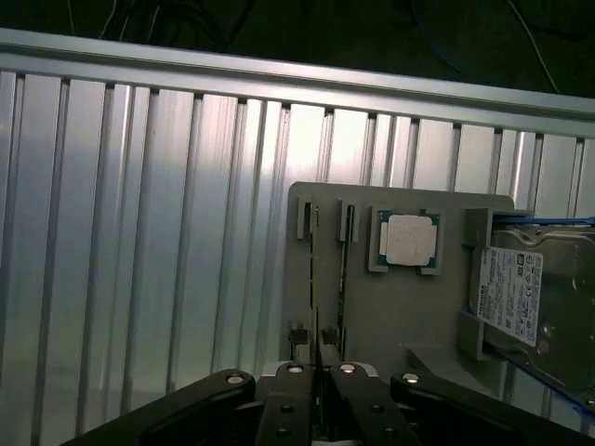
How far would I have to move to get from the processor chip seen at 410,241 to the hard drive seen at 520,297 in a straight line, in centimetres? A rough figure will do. 9 centimetres
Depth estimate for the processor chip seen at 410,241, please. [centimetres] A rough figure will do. 31 centimetres
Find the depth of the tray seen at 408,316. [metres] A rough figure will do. 0.33 metres
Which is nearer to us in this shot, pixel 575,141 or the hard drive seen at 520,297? the hard drive seen at 520,297
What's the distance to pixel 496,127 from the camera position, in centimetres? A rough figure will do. 34 centimetres
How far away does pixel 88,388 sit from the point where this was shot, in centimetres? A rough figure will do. 33 centimetres
